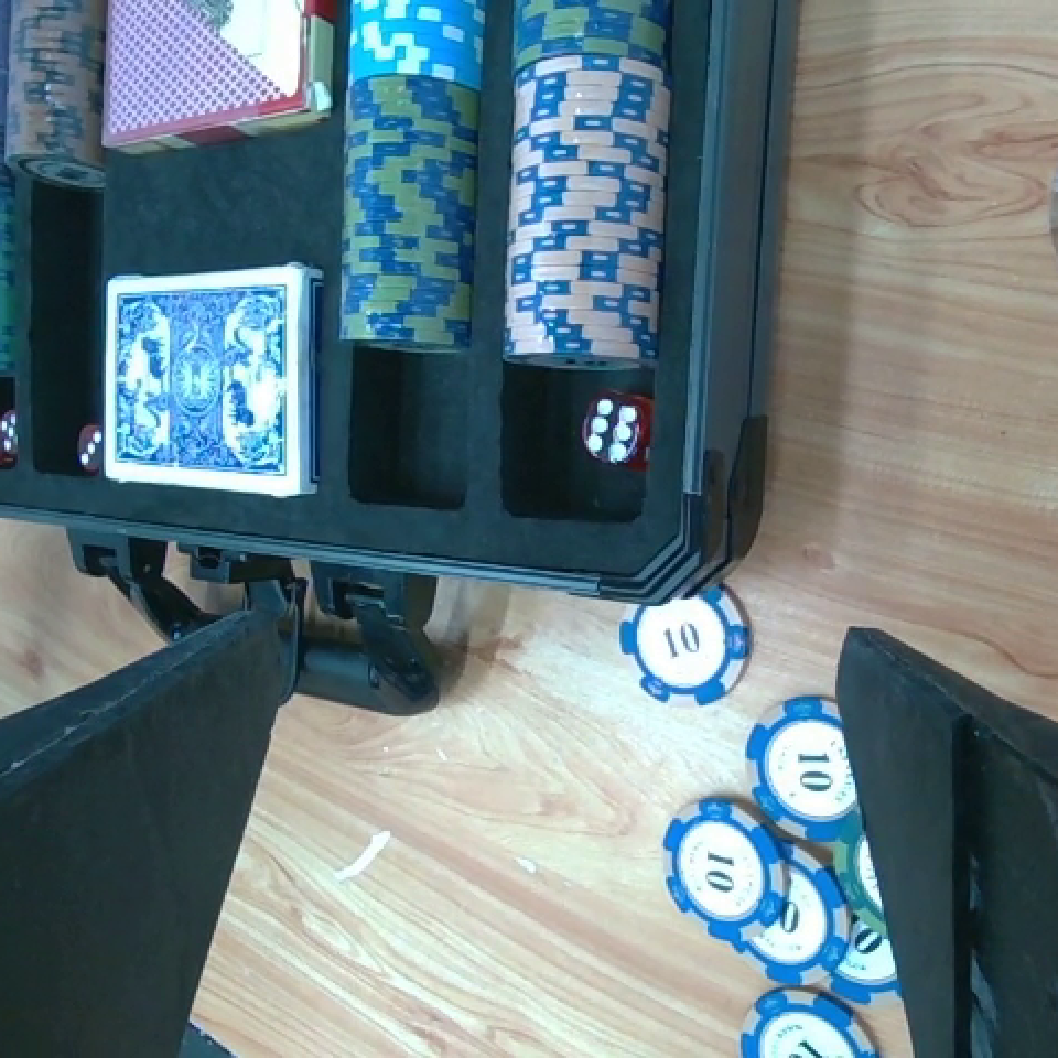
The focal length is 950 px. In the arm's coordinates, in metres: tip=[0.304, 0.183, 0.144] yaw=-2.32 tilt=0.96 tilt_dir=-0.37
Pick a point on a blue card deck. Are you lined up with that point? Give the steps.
Blue card deck: pixel (208, 331)
Where the gripper would land if lowered vertically: (793, 583)
Offset right in the picture ≈ -0.161 m
Offset up in the picture ≈ 0.075 m
Picture right, in the arm's axes = (cos(yaw), sin(yaw)) = (cos(-2.32), sin(-2.32)) = (-0.681, -0.732)
Picture up, in the arm's axes = (-sin(yaw), cos(yaw)) = (0.732, -0.681)
Move = offset right × picture right + offset up × picture up = -0.161 × (-0.681, -0.732) + 0.075 × (0.732, -0.681) = (0.165, 0.067) m
New position = tip + move = (0.304, 0.183) + (0.165, 0.067) = (0.469, 0.250) m
Distance to move = √(0.165² + 0.067²) = 0.178 m
Lined up (within 0.02 m)? 0.178 ≥ 0.02, so no
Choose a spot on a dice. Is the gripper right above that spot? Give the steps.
Dice: pixel (618, 424)
Where the gripper would land if lowered vertically: (793, 583)
Offset right in the picture ≈ -0.029 m
Offset up in the picture ≈ 0.041 m
Picture right, in the arm's axes = (cos(yaw), sin(yaw)) = (cos(-2.32), sin(-2.32)) = (-0.681, -0.732)
Picture up, in the arm's axes = (-sin(yaw), cos(yaw)) = (0.732, -0.681)
Move = offset right × picture right + offset up × picture up = -0.029 × (-0.681, -0.732) + 0.041 × (0.732, -0.681) = (0.050, -0.007) m
New position = tip + move = (0.304, 0.183) + (0.050, -0.007) = (0.354, 0.176) m
Distance to move = √(0.050² + (-0.007)²) = 0.050 m
Lined up (within 0.02 m)? 0.050 ≥ 0.02, so no
